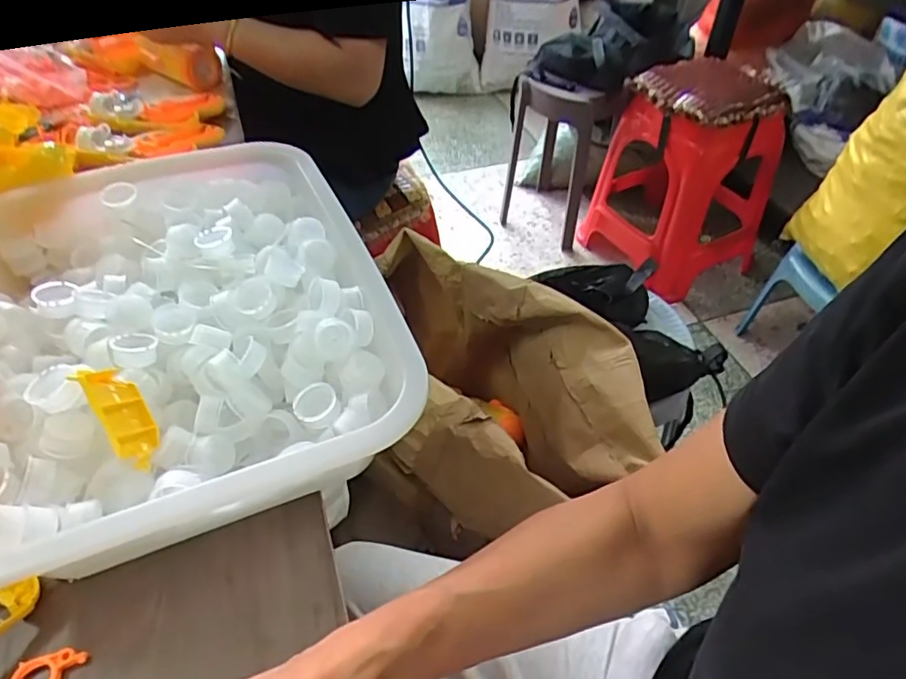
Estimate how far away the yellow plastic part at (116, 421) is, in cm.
37.9
